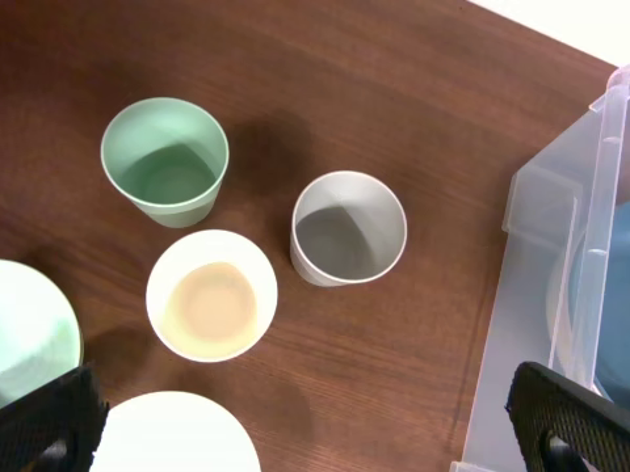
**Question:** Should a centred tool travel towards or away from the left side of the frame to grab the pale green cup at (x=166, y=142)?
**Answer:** Towards

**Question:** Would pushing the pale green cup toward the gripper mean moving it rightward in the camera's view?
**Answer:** Yes

